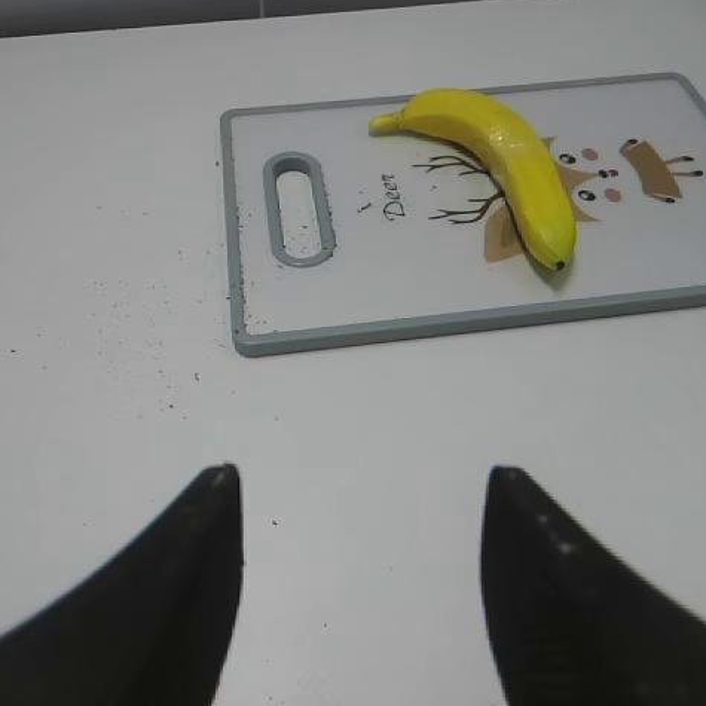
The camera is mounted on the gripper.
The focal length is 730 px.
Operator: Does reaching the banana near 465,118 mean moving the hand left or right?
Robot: Right
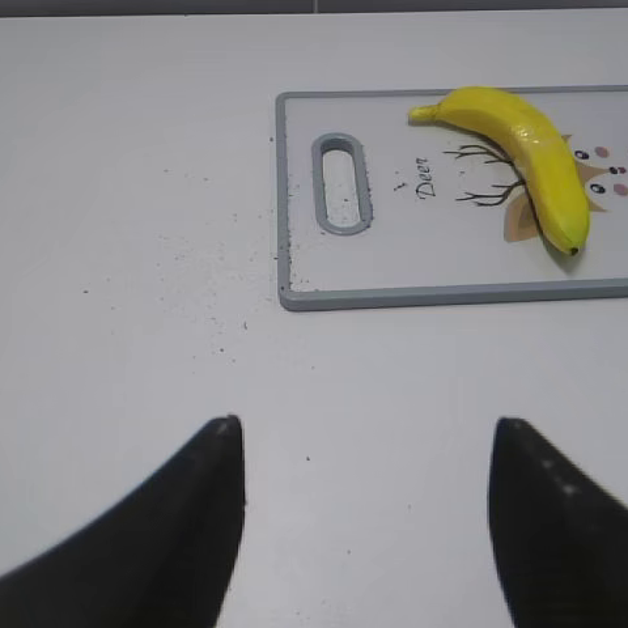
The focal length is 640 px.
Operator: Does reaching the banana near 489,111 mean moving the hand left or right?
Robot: Right
